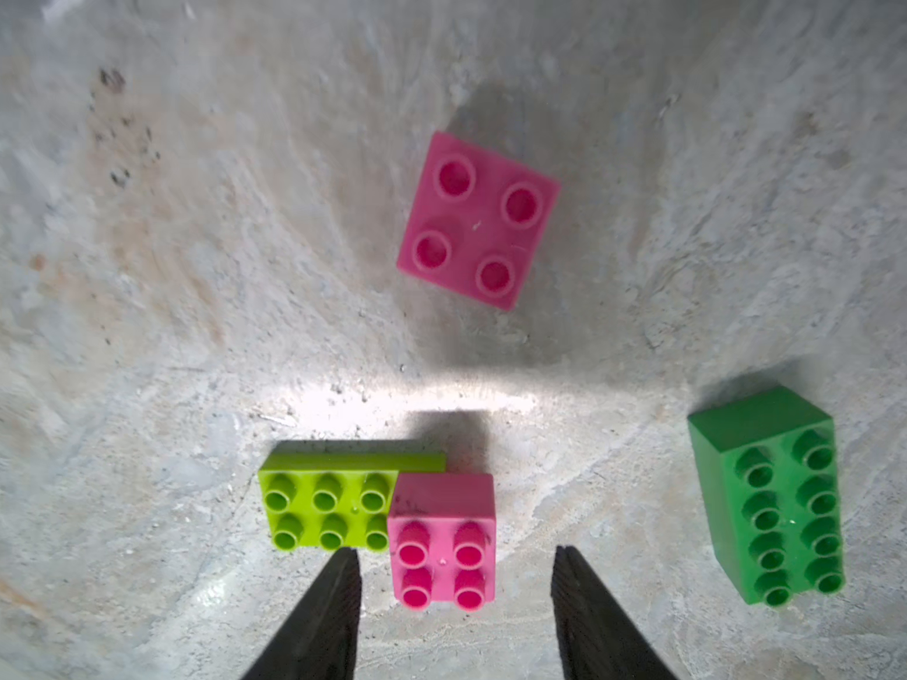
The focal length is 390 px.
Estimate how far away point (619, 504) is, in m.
0.147
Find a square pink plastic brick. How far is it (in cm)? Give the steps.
Position in the image: (485, 202)
Edge pixels: (415, 199), (537, 245)
Span in pixels = sqrt((537 - 415)^2 + (245 - 199)^2) = 130 px
Real span: about 3.1 cm
Distance = focal length * real span / span in pixels = 390 * 3.1 / 130 = 9.3 cm
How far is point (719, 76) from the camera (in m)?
0.102
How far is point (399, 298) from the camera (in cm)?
12.2
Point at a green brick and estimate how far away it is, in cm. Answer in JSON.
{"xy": [765, 445], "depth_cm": 11.6}
